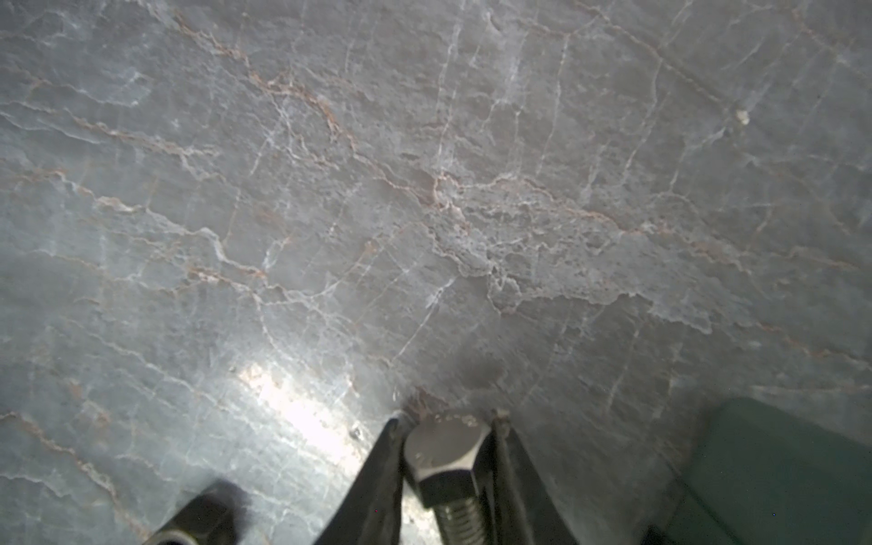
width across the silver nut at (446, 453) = 24mm
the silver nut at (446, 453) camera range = 83mm
